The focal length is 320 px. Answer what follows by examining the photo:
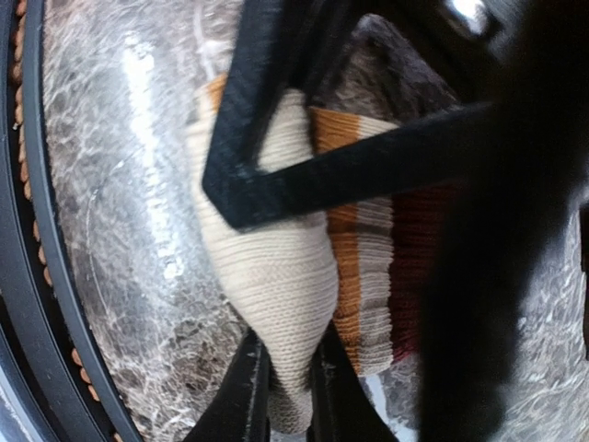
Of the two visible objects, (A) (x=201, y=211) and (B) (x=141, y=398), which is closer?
(A) (x=201, y=211)

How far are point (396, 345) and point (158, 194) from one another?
9.1cm

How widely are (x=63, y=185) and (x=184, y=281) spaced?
0.175 feet

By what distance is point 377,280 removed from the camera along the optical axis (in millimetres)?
91

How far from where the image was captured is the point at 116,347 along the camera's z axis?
0.096 metres

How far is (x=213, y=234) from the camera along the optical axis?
0.247ft

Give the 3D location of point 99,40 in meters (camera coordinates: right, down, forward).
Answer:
(-0.064, -0.062, 0.083)

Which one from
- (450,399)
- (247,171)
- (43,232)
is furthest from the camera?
(450,399)

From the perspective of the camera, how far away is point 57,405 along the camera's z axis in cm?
9.5

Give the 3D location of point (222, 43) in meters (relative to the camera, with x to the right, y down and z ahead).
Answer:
(-0.020, -0.057, 0.089)

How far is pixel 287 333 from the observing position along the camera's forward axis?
0.225ft

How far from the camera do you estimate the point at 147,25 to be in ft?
0.278

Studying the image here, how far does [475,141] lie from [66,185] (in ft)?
0.366

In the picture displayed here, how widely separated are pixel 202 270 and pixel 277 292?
0.036 metres

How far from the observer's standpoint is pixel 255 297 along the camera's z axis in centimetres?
7.2

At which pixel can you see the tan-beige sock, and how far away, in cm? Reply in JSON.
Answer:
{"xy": [276, 267], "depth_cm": 6.9}

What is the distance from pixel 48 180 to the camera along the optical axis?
87 mm

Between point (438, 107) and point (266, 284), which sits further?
point (438, 107)
